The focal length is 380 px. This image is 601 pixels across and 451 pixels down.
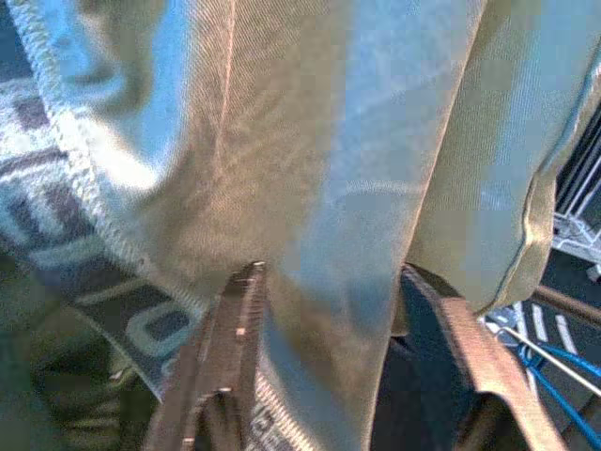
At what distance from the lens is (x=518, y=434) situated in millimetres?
66

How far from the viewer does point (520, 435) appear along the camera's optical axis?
0.217 ft

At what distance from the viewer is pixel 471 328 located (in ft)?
0.262

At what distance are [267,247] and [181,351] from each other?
0.130 ft

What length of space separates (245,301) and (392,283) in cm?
4.0

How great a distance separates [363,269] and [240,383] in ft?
0.163

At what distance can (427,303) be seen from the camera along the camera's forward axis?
0.295ft

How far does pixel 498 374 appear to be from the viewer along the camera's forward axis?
7.1 centimetres

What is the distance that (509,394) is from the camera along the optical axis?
2.70 inches

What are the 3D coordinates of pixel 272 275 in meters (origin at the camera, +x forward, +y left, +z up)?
(0.111, 0.008, -0.016)

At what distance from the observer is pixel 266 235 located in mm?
113

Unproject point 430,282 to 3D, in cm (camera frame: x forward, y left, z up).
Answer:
(9.5, -3.3, -1.5)

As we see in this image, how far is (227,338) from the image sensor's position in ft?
0.259

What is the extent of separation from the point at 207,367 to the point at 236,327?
12 millimetres

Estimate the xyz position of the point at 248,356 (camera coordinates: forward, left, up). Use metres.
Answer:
(0.080, 0.011, -0.028)

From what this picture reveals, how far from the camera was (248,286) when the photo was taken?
93mm
